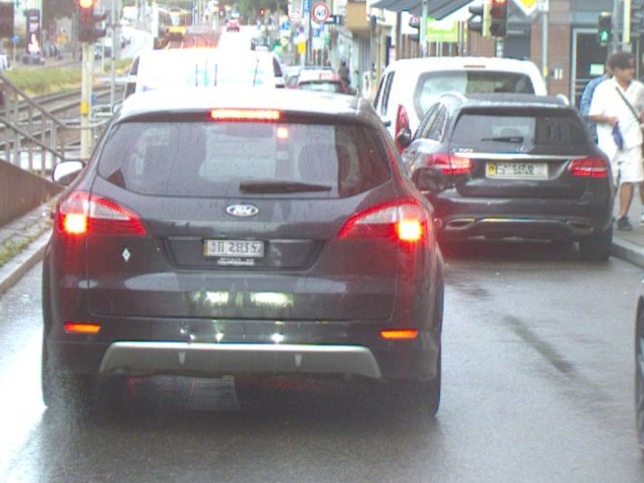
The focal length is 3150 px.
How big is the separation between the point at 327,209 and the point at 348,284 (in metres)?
0.32

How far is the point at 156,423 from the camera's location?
1353cm

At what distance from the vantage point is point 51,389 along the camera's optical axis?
13413mm

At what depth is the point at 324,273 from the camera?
13091 mm

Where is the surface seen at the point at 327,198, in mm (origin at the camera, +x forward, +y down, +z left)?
(13197, -182, -21)

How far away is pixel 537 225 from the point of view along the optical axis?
89.2 feet

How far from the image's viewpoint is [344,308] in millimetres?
13195

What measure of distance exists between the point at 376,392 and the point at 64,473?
1711mm

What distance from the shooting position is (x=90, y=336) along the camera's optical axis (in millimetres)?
13318

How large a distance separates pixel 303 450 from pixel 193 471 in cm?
55

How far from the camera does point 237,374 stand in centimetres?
1318

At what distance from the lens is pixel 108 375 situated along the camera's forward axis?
13.3m

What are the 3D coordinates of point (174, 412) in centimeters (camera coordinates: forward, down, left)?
(1328, 71, 62)

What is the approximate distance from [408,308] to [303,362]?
522 millimetres

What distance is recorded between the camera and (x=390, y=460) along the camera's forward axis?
12856 mm

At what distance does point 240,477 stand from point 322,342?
649mm

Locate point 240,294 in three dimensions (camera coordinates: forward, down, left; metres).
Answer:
(13.17, 0.22, 0.34)

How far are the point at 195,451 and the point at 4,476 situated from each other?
2.63 feet
